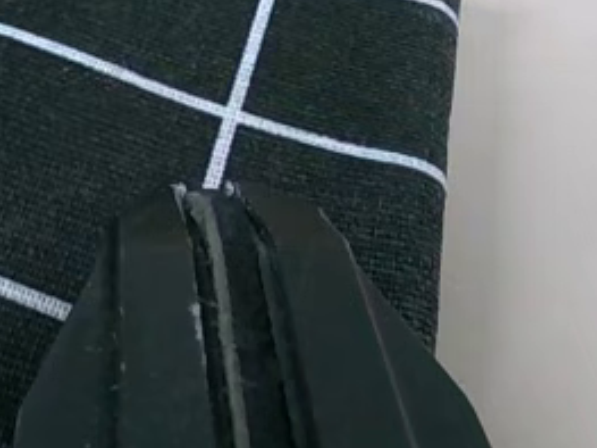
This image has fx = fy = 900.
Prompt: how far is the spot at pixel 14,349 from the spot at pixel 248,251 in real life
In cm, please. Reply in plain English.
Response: The 3D distance between the spot at pixel 248,251 and the spot at pixel 14,349 comes to 2.6 cm.

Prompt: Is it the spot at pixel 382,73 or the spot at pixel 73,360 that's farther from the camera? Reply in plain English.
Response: Ranking the spot at pixel 382,73 and the spot at pixel 73,360 by depth, the farther comes out as the spot at pixel 382,73.

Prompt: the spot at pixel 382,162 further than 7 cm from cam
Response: Yes

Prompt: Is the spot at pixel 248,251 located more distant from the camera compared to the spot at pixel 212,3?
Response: No

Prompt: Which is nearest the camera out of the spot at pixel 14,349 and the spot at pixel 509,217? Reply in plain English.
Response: Weighing the spot at pixel 14,349 against the spot at pixel 509,217 for camera distance, the nearer is the spot at pixel 14,349.

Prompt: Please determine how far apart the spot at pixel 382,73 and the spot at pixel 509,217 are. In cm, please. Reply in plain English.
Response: The estimated distance from the spot at pixel 509,217 to the spot at pixel 382,73 is 2.9 cm.

